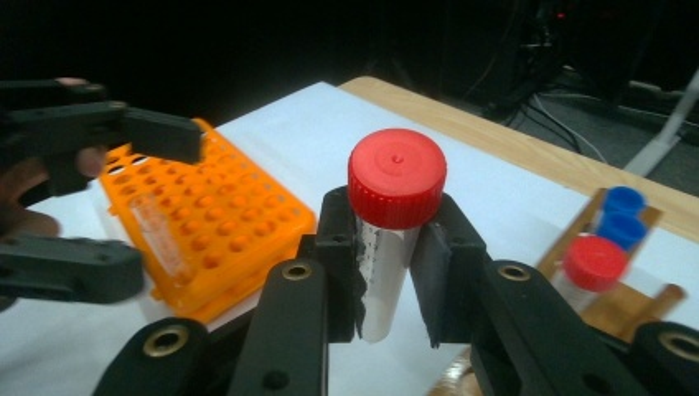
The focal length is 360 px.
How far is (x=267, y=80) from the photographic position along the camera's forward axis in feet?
3.788

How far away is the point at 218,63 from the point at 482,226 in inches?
34.61

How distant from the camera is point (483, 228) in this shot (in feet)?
1.078

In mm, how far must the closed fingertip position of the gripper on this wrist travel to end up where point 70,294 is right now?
102

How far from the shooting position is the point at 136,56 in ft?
2.499

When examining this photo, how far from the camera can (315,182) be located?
0.398m

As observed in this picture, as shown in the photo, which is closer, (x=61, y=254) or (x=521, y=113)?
(x=61, y=254)

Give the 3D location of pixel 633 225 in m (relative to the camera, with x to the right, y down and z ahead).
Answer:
(0.128, 0.012, 0.159)

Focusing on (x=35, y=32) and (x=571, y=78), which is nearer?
(x=35, y=32)

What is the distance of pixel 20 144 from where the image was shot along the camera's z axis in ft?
0.508

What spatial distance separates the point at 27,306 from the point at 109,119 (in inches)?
9.07

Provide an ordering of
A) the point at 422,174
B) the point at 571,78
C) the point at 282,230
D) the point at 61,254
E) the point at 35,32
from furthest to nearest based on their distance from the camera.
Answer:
the point at 571,78
the point at 35,32
the point at 282,230
the point at 61,254
the point at 422,174

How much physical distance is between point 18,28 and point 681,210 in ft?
3.075

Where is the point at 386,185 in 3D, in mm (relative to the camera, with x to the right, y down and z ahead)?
(7, -2, 71)

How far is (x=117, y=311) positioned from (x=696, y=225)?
1.717 ft

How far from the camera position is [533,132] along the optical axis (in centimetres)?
154.1

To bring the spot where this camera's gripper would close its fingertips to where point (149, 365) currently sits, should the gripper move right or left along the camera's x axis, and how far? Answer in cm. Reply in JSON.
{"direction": "left", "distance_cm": 3.8}

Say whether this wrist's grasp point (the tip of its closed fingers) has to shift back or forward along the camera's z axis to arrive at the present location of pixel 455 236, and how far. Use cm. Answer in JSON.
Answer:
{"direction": "back", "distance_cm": 3.8}

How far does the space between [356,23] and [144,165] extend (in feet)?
4.514

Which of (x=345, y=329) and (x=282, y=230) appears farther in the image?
(x=282, y=230)

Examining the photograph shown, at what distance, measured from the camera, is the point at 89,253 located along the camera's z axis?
0.383 ft

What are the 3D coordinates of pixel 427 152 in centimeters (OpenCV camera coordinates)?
(1.7, -1.0, 7.6)

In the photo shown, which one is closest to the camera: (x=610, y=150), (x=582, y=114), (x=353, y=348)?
(x=353, y=348)

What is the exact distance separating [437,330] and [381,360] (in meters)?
0.182

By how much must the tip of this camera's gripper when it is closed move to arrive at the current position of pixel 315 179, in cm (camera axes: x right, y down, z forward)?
(-4.6, -2.7, 28.9)

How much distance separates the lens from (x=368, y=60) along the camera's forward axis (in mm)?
1558

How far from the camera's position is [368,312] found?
0.107 meters
